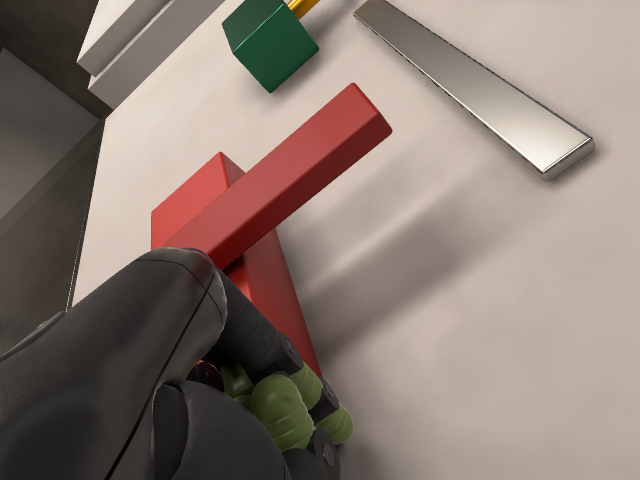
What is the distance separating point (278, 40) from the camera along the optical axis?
39.0 centimetres

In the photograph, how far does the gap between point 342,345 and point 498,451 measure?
0.277 feet

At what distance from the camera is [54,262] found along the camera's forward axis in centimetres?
99.0

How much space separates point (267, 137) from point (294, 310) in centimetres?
18.6

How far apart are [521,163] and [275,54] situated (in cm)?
25.7

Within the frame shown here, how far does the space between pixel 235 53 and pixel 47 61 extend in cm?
308.2

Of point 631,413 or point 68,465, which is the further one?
point 631,413

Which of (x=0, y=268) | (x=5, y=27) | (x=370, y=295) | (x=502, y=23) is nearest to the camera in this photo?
(x=370, y=295)

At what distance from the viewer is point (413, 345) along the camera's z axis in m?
0.20

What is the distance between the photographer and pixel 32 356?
3.27 inches

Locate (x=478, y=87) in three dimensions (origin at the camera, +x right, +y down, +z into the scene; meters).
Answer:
(0.085, -0.082, 0.248)

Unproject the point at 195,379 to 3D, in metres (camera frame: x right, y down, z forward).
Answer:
(-0.046, 0.052, 0.171)

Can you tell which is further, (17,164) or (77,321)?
(17,164)

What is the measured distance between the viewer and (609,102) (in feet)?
0.67

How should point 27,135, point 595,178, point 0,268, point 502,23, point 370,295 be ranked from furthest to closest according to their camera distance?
1. point 27,135
2. point 0,268
3. point 502,23
4. point 370,295
5. point 595,178

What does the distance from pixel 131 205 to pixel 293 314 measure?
1.033 ft

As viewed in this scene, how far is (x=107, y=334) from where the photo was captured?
9.2 cm

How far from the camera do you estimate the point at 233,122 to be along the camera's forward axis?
43.6cm

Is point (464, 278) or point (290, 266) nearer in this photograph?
point (464, 278)

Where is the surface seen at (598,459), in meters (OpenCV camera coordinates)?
(0.086, 0.068, 0.142)

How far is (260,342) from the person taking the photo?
5.92 inches

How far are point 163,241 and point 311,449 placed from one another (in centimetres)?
19.1

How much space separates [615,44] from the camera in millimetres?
219
